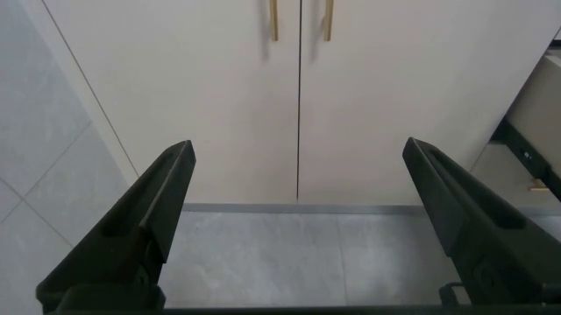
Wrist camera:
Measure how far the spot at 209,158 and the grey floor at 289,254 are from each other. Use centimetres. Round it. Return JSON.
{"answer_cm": 38}
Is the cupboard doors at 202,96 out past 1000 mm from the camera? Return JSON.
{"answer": false}
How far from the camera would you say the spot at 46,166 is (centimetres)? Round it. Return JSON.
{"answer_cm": 50}
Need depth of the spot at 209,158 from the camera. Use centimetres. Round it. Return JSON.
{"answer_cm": 69}
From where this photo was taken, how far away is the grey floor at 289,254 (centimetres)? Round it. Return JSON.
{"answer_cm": 84}
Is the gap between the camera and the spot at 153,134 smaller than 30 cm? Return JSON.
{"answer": false}
